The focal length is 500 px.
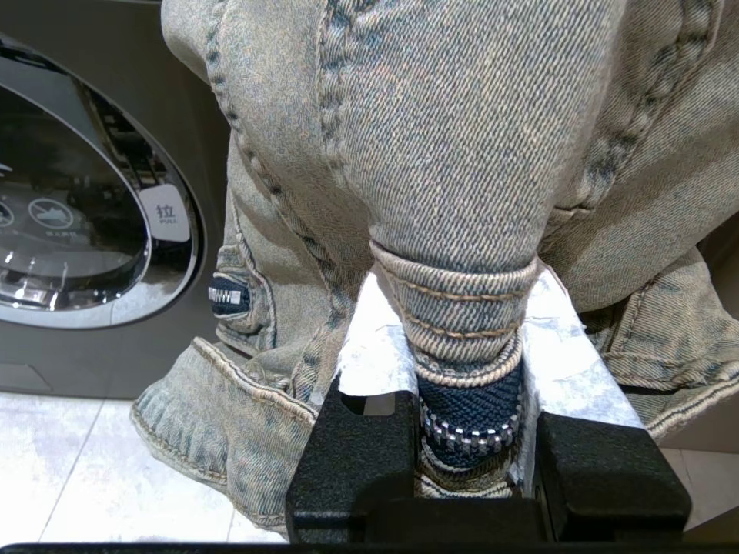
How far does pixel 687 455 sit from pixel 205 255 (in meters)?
1.136

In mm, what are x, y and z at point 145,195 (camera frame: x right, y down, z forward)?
(-292, -108, 679)

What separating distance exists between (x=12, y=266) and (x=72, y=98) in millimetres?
364

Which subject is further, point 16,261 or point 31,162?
point 16,261

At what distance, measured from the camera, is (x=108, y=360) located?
994 millimetres

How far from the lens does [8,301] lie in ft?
2.786

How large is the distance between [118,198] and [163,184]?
7.6 cm

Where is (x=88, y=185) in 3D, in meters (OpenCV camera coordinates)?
(-0.367, -0.119, 0.682)

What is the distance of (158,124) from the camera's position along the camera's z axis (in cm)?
60.1

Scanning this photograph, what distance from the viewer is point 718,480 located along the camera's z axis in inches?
41.89

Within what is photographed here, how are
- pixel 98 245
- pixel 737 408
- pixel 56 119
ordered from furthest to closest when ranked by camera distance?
pixel 737 408, pixel 98 245, pixel 56 119

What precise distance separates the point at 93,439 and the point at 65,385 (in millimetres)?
125

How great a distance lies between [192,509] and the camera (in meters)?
0.996

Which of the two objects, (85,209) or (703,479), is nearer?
(85,209)

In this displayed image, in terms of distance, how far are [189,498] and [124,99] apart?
772mm

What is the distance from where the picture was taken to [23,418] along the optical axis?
1.098 m

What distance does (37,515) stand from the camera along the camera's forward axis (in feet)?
3.216

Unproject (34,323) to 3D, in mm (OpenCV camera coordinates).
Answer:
(-563, 79, 883)

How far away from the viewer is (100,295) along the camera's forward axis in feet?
2.768

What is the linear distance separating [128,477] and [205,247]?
0.571 m

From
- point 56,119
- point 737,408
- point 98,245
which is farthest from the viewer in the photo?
point 737,408

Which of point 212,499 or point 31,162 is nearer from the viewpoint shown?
point 31,162

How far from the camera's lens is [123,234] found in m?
0.748
